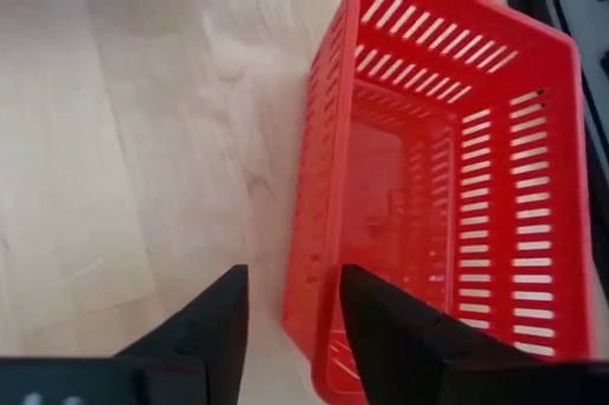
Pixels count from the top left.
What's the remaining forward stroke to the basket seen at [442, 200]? 8.4 cm
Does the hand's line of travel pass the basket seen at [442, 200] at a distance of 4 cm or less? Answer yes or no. no
